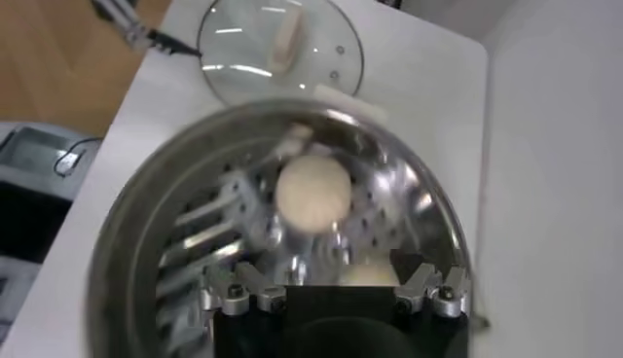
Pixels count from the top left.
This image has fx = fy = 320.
### Depth ordering question: the spot at pixel (536, 33) in front of the spot at pixel (116, 109) relative to the camera?
Yep

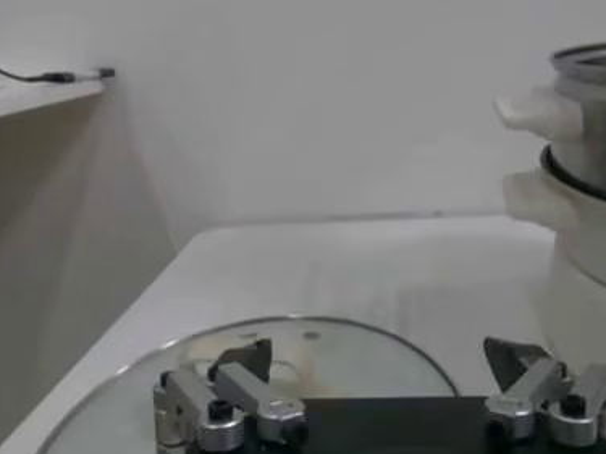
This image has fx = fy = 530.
### Depth ordering question: the spot at pixel (364, 264) in front of the spot at pixel (445, 197) relative to the camera?
Yep

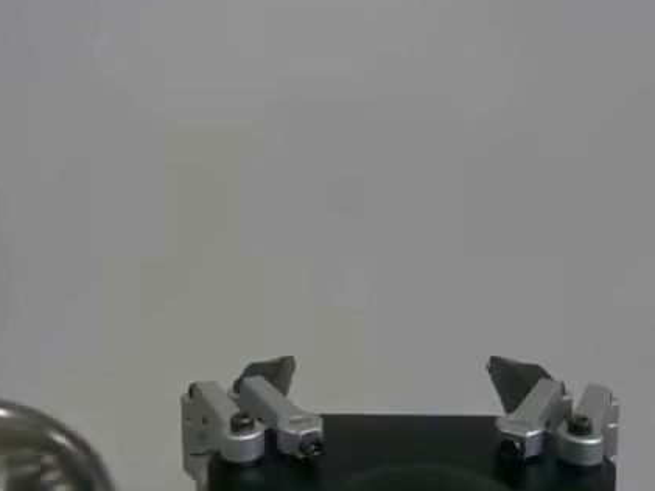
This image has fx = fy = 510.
### Depth ordering question: the spot at pixel (579, 232) in front of the spot at pixel (22, 306) relative to the camera?
Yep

